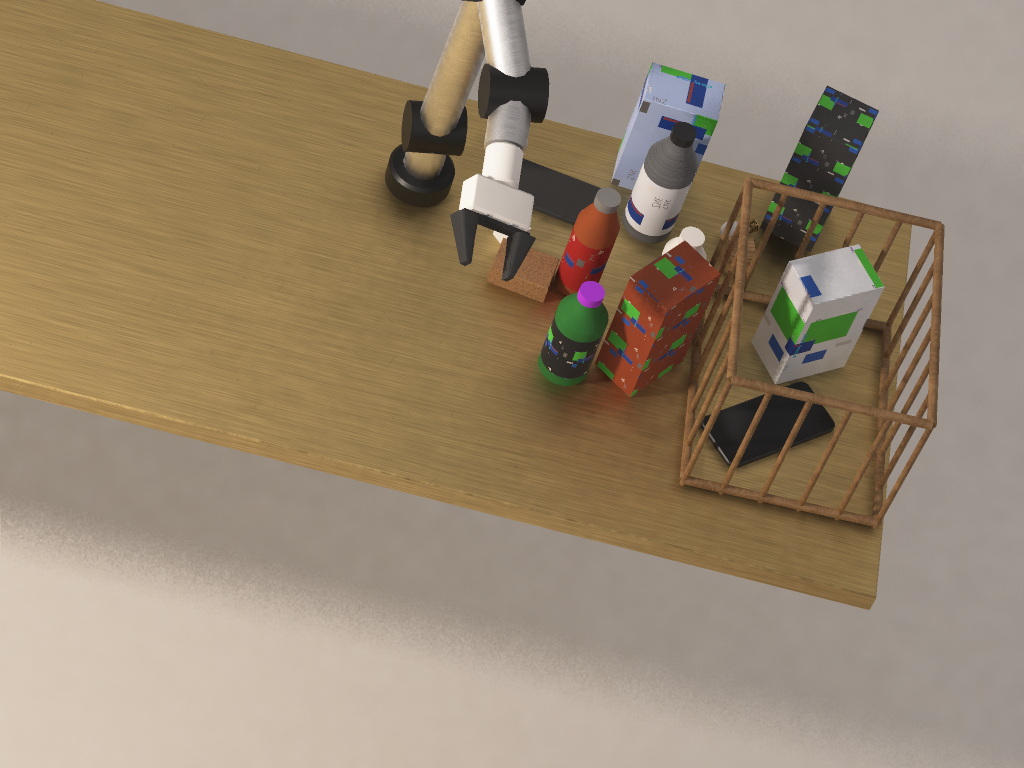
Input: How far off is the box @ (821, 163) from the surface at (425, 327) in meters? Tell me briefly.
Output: approx 0.53 m
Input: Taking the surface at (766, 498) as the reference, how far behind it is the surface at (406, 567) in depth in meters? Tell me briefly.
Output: Estimated 0.83 m.
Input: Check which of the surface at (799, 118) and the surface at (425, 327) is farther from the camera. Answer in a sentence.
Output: The surface at (799, 118) sits farther back.
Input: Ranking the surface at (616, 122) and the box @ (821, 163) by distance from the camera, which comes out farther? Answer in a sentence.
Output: The surface at (616, 122) is deeper.
